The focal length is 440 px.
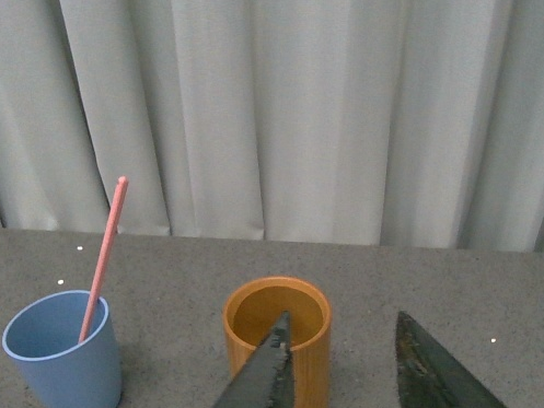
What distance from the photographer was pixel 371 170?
57.8 centimetres

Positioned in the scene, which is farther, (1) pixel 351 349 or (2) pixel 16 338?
(1) pixel 351 349

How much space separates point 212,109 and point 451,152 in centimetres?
31.0

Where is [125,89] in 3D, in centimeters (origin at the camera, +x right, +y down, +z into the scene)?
(-17.9, -14.1, 55.2)

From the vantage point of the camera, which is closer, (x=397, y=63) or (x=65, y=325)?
(x=65, y=325)

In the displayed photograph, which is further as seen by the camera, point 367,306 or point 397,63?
point 397,63

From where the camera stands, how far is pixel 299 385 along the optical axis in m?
0.310

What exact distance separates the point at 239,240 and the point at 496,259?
36.4 centimetres

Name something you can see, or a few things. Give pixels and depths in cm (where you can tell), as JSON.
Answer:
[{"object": "chopstick", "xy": [102, 255]}, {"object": "blue cup", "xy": [62, 359], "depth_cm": 33.7}, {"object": "holder", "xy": [304, 377], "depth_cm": 31.0}]

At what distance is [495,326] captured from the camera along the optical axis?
470mm

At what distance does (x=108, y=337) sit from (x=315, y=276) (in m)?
0.273

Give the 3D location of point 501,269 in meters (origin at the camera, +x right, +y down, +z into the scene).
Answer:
(0.308, 0.088, 0.562)

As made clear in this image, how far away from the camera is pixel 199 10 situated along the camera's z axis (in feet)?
1.606

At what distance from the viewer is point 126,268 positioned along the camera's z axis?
0.591 metres

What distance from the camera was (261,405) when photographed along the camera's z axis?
0.069 meters

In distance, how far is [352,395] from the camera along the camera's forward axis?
40.0 centimetres

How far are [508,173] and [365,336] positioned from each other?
1.069 feet

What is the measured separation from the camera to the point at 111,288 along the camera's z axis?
556mm
